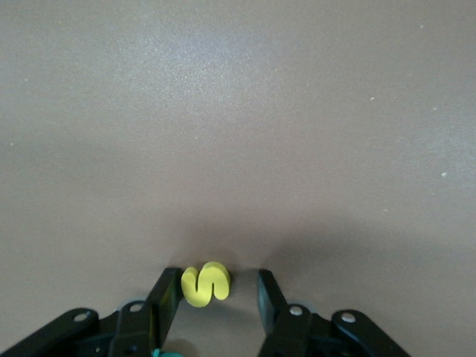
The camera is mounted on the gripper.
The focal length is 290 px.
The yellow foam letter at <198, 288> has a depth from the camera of 14.8 centimetres.
